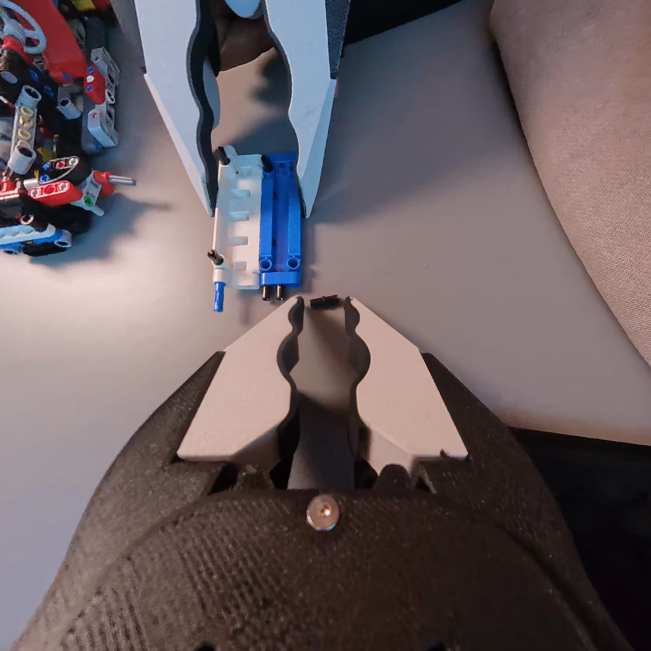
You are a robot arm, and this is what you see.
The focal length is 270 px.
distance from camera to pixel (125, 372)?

15.5 centimeters

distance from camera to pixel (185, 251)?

17.0 centimeters

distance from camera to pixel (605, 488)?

11.3 centimeters

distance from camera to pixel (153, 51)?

11.8 centimeters

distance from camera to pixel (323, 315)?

15.6 centimeters

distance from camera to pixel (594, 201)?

14.3 centimeters

